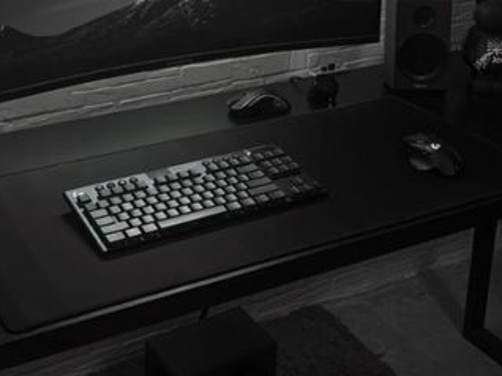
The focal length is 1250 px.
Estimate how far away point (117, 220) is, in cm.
179.9
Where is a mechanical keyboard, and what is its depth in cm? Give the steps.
Pixel: (190, 195)
Edge pixels: (79, 217), (316, 182)
Size in pixels = sqrt((316 - 79)**2 + (217 - 182)**2) = 240 px
True size ~ 35.6 cm
Depth = focal length * true size / size in pixels = 1250 * 35.6 / 240 = 185.4 cm
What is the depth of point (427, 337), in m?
2.761
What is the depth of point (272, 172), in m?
1.946
